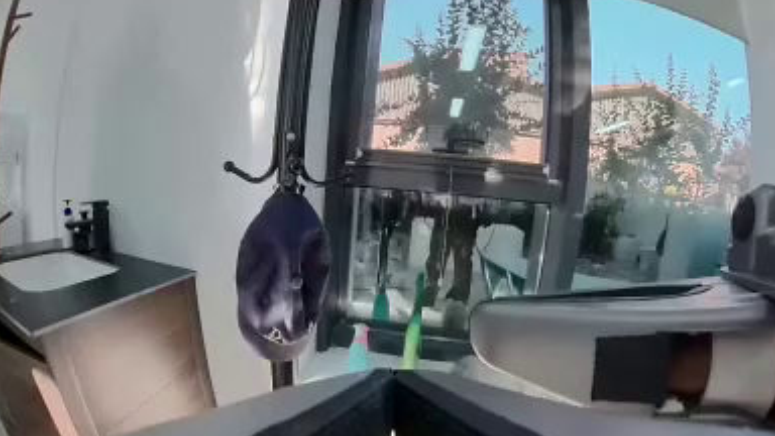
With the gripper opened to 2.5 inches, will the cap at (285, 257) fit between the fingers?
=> No.
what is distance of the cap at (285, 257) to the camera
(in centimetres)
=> 34 centimetres from the camera.
